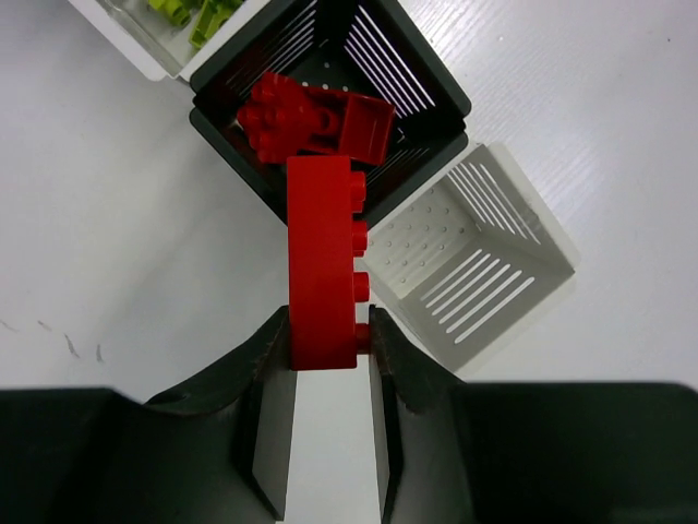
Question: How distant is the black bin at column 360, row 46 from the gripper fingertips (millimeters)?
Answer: 133 mm

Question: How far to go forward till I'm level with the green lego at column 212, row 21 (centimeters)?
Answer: 16 cm

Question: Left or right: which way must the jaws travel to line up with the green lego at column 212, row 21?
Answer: left

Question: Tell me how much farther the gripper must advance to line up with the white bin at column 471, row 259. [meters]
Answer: 0.09 m

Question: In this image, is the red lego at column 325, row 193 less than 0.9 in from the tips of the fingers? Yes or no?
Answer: no

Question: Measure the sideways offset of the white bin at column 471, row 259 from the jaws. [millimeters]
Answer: 83 mm right

